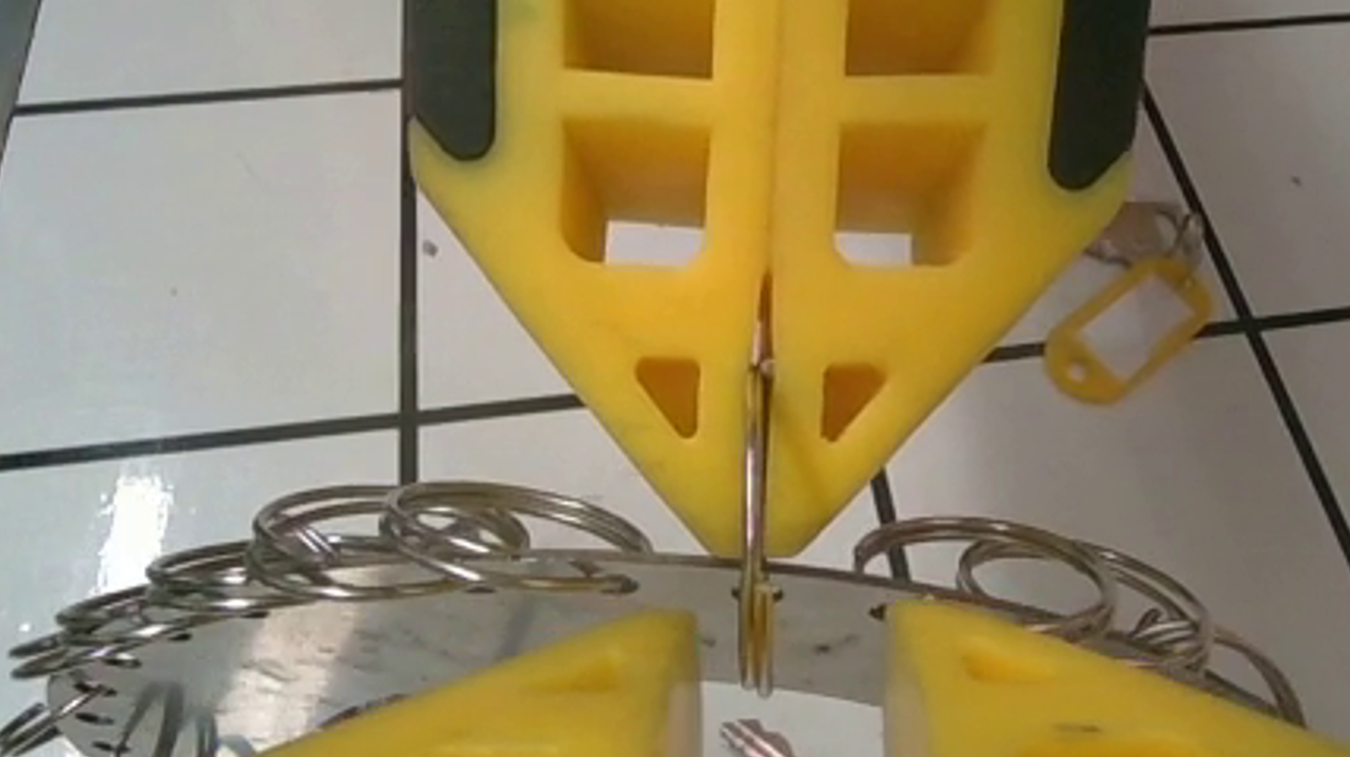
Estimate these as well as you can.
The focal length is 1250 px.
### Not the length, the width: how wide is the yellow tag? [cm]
2.2 cm

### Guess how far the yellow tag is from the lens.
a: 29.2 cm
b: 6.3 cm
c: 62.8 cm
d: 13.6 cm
a: 29.2 cm

